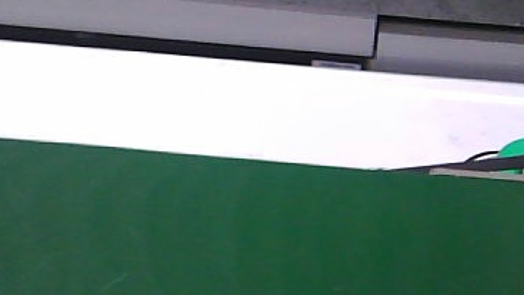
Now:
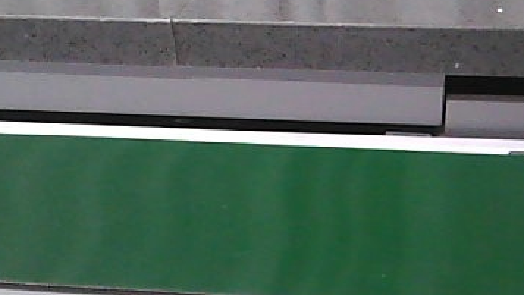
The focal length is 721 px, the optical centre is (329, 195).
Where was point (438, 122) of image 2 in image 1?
[369, 53]
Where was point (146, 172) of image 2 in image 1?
[37, 197]
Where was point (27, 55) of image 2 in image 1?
out of view
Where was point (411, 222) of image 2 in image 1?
[322, 282]
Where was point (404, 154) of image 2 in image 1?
[321, 169]
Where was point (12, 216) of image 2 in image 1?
out of view
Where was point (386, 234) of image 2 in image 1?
out of view
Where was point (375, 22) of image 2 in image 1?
out of view
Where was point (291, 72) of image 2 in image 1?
out of view
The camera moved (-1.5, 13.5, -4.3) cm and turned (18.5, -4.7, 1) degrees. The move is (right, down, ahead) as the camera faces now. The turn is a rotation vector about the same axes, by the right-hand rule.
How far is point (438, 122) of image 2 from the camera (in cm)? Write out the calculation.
Match in image 1: (369, 53)
Lens distortion: small
Without the rotation = (369, 53) rotated by (-18.5, 4.7, -1) degrees = (428, 287)
Disparity in y = 287 - 122 = 165 px
Pixels from centre = 287 - 195 = 92 px
Depth = (focal length * move down - pixels from centre * move ahead) / disparity = (721 * 13.5 - 92 * (-4.3)) / 165 = (9733.5 - (-395.6)) / 165 = 10129.1 / 165 = 61.4 cm
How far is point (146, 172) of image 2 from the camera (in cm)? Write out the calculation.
Match in image 1: (37, 197)
Lens distortion: small
Without the rotation = (37, 197) rotated by (-18.5, 4.7, -1) degrees = (92, 440)
Disparity in y = 440 - 172 = 268 px
Pixels from centre = 440 - 195 = 245 px
Depth = (focal length * move down - pixels from centre * move ahead) / disparity = (721 * 13.5 - 245 * (-4.3)) / 268 = (9733.5 - (-1053.5)) / 268 = 10787 / 268 = 40.2 cm
